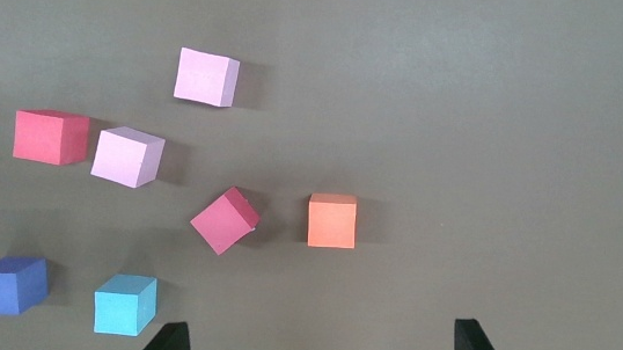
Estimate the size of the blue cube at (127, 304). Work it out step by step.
Physical size: about 8.0 cm
Opposite edges: (95, 303), (156, 306)
Size in pixels = sqrt((156 - 95)^2 + (306 - 303)^2) = 61 px
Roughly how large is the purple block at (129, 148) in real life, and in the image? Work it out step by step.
Physical size: about 7.3 cm
Opposite edges: (119, 182), (136, 130)
Size in pixels = sqrt((136 - 119)^2 + (182 - 130)^2) = 55 px
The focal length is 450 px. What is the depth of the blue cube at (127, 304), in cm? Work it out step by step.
Depth = focal length * physical size / size in pixels = 450 * 8.0 / 61 = 59.0 cm
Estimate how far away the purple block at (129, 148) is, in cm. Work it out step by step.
Depth = focal length * physical size / size in pixels = 450 * 7.3 / 55 = 59.7 cm
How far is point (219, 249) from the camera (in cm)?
58.6
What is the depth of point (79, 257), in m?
0.650
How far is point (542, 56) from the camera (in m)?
0.611
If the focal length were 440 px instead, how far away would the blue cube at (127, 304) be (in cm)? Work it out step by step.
Depth = focal length * physical size / size in pixels = 440 * 8.0 / 61 = 57.7 cm
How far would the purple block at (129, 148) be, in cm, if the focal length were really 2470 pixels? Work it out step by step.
Depth = focal length * physical size / size in pixels = 2470 * 7.3 / 55 = 327.8 cm
